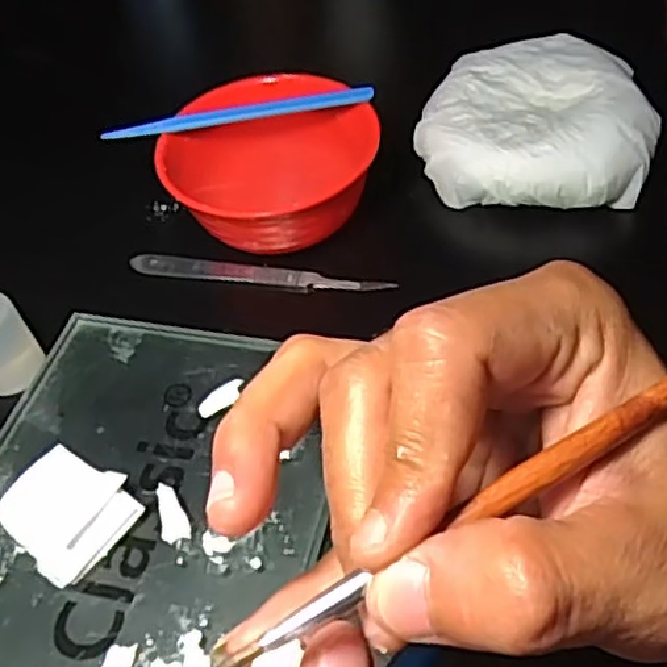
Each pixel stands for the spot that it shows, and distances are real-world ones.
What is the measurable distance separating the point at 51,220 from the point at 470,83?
0.984 ft

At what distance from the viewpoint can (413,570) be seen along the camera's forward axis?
15.1 centimetres

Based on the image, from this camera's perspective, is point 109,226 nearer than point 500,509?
No

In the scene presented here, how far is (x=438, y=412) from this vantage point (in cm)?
15.3

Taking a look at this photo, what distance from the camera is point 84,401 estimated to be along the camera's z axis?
36.3 centimetres

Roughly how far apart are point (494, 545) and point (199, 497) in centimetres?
20.4

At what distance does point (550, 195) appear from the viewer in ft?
1.293

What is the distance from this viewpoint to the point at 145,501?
32.2cm

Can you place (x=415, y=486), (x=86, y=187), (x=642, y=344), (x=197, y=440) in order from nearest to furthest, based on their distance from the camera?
(x=415, y=486) < (x=642, y=344) < (x=197, y=440) < (x=86, y=187)

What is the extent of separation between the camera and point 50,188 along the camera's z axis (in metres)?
0.546

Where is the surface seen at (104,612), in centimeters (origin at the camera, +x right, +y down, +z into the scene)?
(-8.3, 10.1, 30.0)

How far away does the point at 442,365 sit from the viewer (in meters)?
0.153

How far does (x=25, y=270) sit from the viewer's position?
551 mm

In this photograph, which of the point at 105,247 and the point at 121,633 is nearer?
the point at 121,633

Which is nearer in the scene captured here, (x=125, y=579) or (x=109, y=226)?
(x=125, y=579)

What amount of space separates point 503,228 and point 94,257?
292 mm

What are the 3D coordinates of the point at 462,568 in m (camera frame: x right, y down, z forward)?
(0.024, 0.043, 0.145)

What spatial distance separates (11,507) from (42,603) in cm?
4.0

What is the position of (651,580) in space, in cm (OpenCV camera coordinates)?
(5.9, 4.6, 14.6)

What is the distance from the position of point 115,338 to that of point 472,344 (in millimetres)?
264

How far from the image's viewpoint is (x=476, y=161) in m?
0.396

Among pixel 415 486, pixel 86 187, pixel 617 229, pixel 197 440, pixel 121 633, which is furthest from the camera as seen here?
pixel 86 187

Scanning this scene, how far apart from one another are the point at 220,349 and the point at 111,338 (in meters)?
0.054
